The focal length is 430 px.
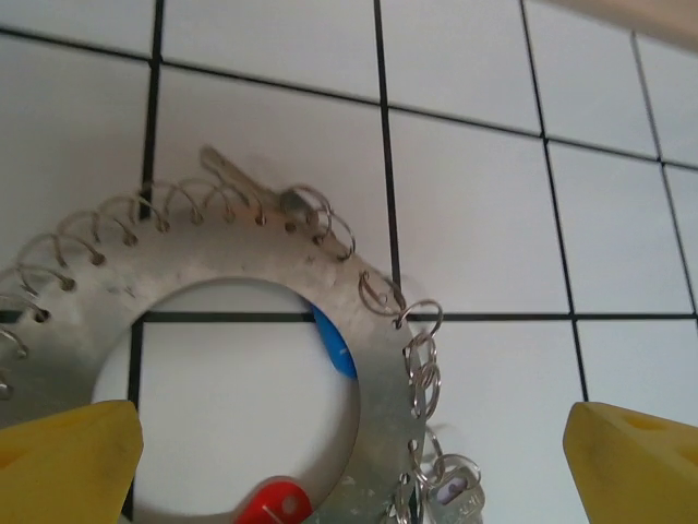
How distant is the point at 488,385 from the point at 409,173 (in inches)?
4.02

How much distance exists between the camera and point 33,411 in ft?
0.416

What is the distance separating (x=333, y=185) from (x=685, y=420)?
0.745 ft

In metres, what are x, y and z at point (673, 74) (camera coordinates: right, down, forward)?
(0.234, -0.136, 0.306)

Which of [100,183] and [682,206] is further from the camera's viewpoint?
[682,206]

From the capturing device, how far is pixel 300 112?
0.611 ft

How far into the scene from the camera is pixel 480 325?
195 mm

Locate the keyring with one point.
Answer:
(218, 257)

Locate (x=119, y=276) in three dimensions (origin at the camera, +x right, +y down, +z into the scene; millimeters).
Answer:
(-77, 4, 145)

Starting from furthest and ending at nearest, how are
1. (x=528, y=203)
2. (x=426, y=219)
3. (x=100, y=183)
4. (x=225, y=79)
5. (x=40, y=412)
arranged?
(x=528, y=203) > (x=426, y=219) > (x=225, y=79) > (x=100, y=183) > (x=40, y=412)

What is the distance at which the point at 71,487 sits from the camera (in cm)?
7.2

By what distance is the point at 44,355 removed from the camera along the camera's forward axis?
0.131 meters

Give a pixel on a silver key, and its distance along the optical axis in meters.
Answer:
(456, 493), 0.172 meters

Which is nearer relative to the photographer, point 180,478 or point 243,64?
point 180,478

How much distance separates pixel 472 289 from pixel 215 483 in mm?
131

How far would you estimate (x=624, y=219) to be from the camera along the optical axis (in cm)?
25.0

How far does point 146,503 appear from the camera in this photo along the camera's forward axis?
134mm

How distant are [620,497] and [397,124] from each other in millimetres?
169

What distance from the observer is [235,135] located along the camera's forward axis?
17.3 cm
